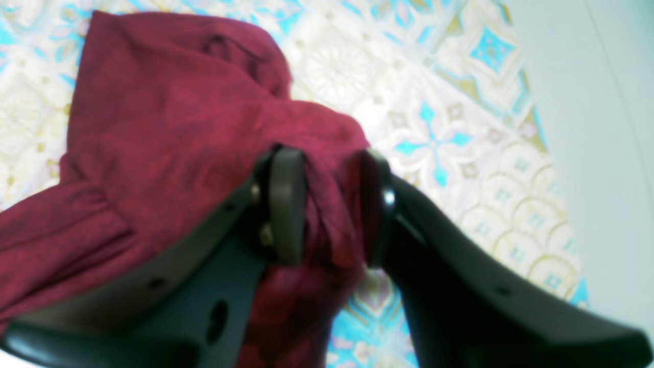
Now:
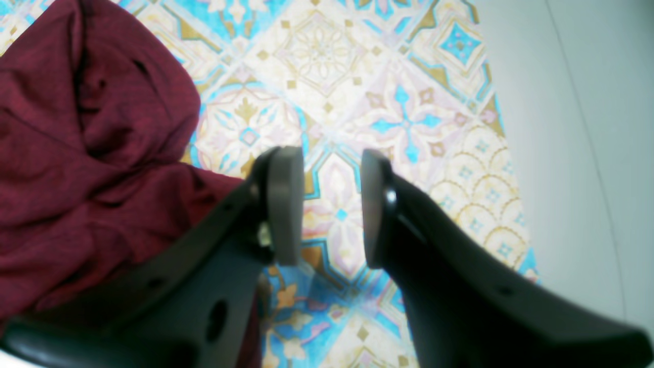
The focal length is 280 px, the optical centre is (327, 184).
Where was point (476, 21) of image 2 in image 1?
[509, 23]
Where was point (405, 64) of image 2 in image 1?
[430, 77]
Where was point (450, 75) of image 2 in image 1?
[481, 87]
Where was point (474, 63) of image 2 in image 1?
[509, 71]
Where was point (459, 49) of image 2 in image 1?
[491, 57]
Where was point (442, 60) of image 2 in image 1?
[471, 70]
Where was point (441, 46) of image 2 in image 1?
[470, 54]
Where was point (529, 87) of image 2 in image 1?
[574, 94]
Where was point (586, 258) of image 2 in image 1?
[649, 289]
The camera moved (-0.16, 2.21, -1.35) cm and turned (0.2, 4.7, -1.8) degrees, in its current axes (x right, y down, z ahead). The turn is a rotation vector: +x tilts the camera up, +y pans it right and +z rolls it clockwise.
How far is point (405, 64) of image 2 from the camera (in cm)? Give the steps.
In image 1: (430, 77)
Lens distortion: small
Corrected for the turn = (430, 77) rotated by (-0.2, -4.7, 1.8) degrees = (408, 84)
Shift in y = 84 - 64 = 20 px
Pixels from centre = 84 - 184 = -100 px
Depth = (focal length * move down - pixels from centre * move ahead) / shift = (280 * 2.21 - (-100) * (-1.35)) / 20 = (618.8 - 135) / 20 = 483.8 / 20 = 24.2 cm
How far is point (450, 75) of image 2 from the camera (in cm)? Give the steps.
In image 1: (481, 87)
Lens distortion: small
Corrected for the turn = (481, 87) rotated by (-0.2, -4.7, 1.8) degrees = (455, 96)
Shift in y = 96 - 75 = 21 px
Pixels from centre = 96 - 184 = -88 px
Depth = (focal length * move down - pixels from centre * move ahead) / shift = (280 * 2.21 - (-88) * (-1.35)) / 21 = (618.8 - 118.8) / 21 = 500 / 21 = 23.8 cm
